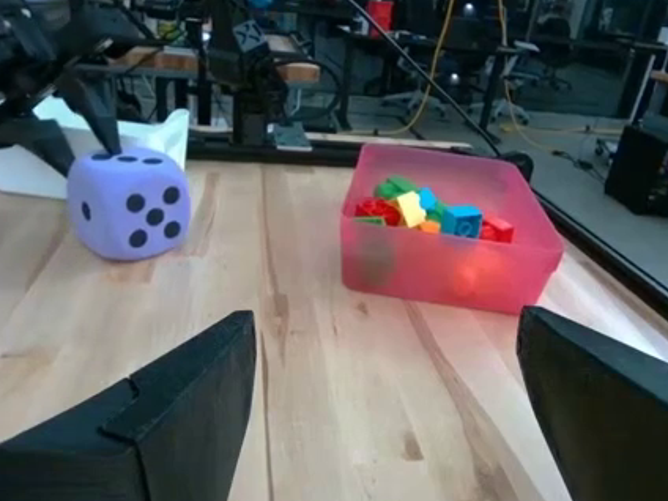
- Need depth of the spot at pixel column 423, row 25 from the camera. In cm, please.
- approximately 387.6 cm
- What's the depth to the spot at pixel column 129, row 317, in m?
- approximately 0.384 m
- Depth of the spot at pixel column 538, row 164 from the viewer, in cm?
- approximately 372.0 cm
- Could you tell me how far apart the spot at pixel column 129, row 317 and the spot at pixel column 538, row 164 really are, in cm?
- approximately 378.3 cm
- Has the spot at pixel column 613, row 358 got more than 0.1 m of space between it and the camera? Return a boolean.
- false
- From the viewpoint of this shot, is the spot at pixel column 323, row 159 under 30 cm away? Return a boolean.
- false
